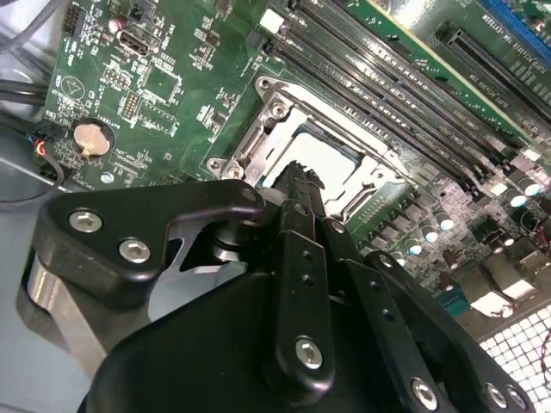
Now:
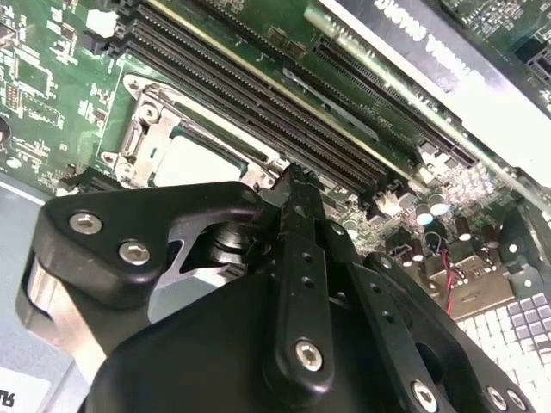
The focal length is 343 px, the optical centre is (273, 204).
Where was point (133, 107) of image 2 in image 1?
[256, 109]
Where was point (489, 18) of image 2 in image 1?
out of view
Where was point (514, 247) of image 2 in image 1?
out of view
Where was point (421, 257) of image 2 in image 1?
[512, 241]
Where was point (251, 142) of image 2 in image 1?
[365, 136]
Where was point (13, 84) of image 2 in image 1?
[137, 93]
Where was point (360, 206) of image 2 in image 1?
[466, 190]
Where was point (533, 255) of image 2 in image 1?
out of view
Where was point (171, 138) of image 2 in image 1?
[293, 136]
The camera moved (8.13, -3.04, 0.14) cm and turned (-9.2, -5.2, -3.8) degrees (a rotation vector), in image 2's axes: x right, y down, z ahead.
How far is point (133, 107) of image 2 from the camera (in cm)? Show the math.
Same point in image 1: (256, 109)
Lens distortion: small
Corrected for the turn = (256, 109) rotated by (9.2, 5.2, 3.8) degrees = (296, 46)
Parallax in x = 296 - 133 = 163 px
Pixels from centre = 296 - 273 = 23 px
Depth = (focal length * move right - pixels from centre * move ahead) / parallax = (343 * 8.13 - 23 * 0.14) / 163 = (2788.59 - 3.22) / 163 = 2785.37 / 163 = 17.1 cm
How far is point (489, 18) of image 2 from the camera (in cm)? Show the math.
Same point in image 1: out of view, so can't triangulate
Estimated depth: about 11.8 cm
